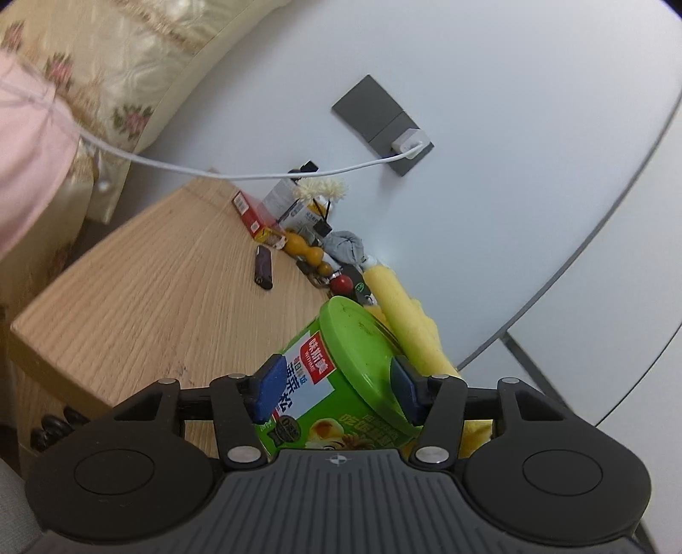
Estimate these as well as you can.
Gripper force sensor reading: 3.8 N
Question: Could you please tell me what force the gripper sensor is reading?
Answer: The gripper force sensor is reading 3.8 N.

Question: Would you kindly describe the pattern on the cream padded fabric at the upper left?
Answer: The cream fabric has a floral pattern with pink flowers.

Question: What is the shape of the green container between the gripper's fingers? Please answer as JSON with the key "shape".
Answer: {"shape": "cylindrical"}

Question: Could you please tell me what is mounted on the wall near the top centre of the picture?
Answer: It is a grey wall socket panel with a white plug in it.

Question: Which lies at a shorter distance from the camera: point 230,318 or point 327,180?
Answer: Point 230,318

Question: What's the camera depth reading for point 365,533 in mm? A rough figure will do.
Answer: 39 millimetres

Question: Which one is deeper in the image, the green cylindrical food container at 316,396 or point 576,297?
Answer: Point 576,297

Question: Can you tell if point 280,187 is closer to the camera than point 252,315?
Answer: Nope

